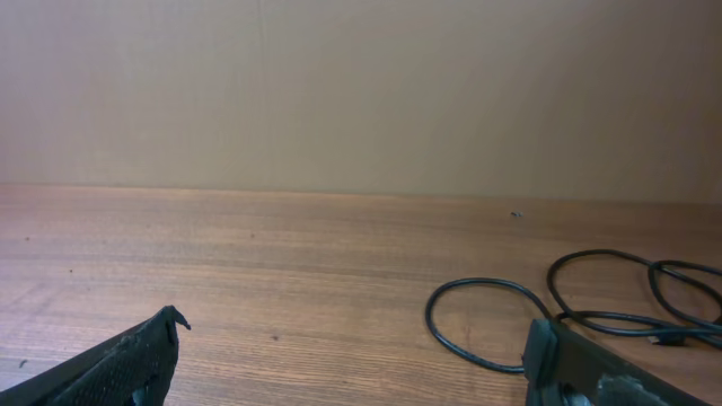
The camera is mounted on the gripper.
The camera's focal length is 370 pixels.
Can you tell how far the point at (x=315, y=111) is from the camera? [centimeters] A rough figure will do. 60
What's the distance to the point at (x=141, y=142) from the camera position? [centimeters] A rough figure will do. 66
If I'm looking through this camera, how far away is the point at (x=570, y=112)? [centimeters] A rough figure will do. 56
